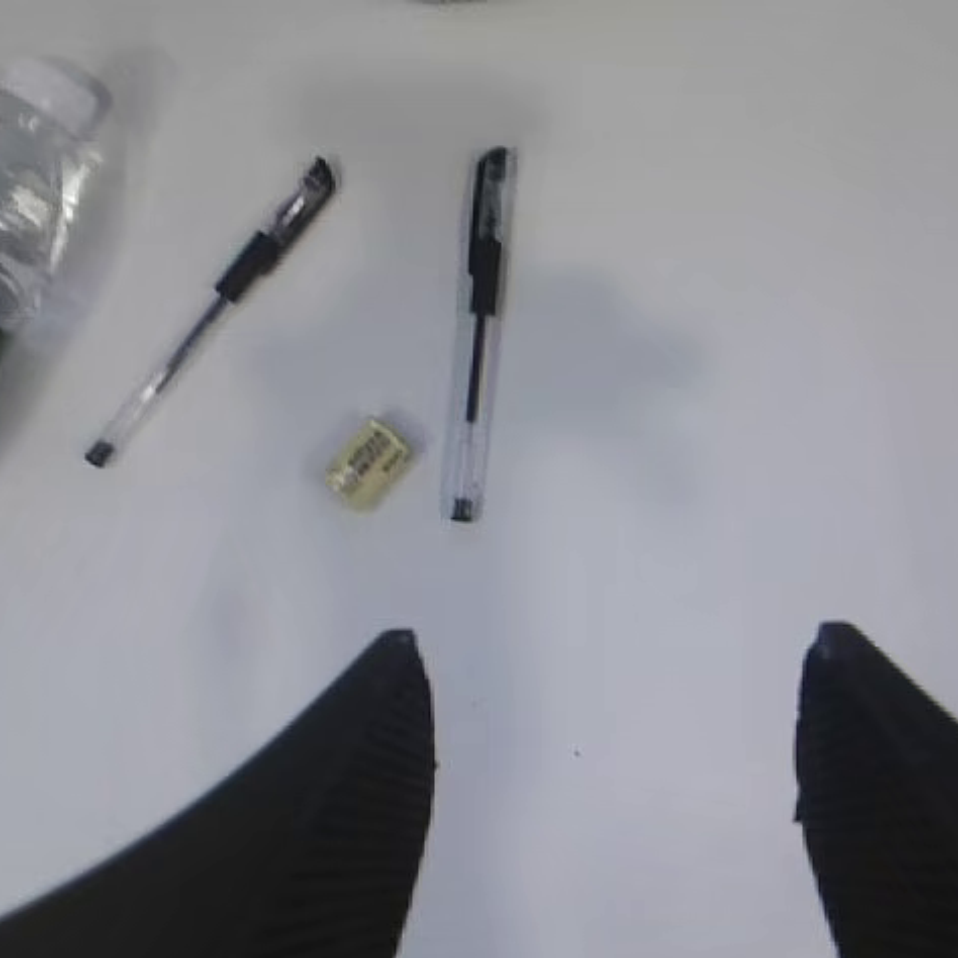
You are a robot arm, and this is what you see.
In the left-right direction, how far is the small eraser at <366, 459> from the fingers (cm)?

9.0 centimetres to the left.

Suppose you drive the end effector forward by 40 centimetres. Would you still come up short of the small eraser at <366, 459>? Return a boolean.

False

